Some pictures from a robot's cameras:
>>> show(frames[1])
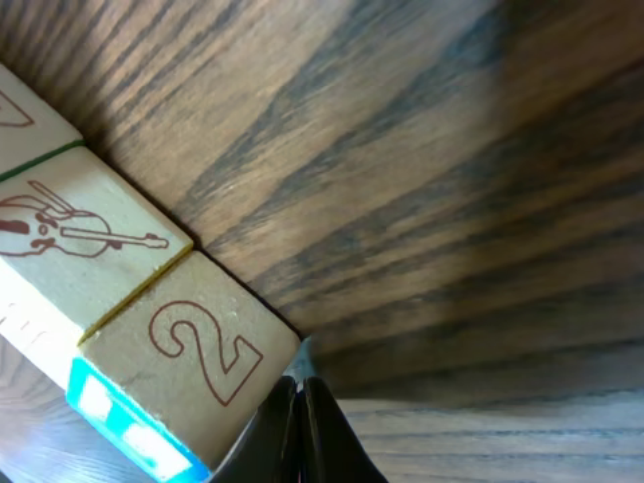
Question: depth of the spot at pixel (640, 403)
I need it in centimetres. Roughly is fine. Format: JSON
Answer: {"result_cm": 6}

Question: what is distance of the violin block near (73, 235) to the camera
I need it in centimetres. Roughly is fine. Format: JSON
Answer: {"result_cm": 8}

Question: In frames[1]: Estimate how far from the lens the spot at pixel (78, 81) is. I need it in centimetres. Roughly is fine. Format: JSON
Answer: {"result_cm": 8}

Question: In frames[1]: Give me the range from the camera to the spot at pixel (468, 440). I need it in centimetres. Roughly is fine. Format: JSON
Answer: {"result_cm": 9}

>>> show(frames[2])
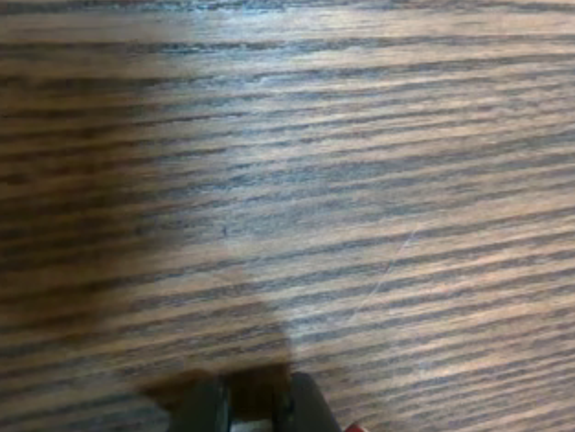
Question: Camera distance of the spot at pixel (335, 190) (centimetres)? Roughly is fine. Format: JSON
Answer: {"result_cm": 9}

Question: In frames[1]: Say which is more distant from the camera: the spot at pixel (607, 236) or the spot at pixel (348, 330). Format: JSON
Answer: {"result": "spot at pixel (348, 330)"}

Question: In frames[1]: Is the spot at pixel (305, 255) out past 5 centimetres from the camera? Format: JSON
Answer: {"result": true}

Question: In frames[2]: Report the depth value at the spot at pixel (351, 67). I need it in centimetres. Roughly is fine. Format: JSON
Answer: {"result_cm": 9}

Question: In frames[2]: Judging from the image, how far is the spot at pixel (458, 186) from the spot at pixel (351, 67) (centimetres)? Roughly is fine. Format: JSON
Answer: {"result_cm": 3}

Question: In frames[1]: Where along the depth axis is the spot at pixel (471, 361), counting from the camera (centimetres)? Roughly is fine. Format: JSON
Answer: {"result_cm": 7}

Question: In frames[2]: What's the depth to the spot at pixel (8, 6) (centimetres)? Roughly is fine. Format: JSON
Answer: {"result_cm": 7}

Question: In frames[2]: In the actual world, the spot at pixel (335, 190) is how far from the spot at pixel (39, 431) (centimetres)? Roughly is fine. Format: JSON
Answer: {"result_cm": 6}

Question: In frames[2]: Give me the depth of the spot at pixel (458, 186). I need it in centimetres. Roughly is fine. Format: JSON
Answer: {"result_cm": 10}

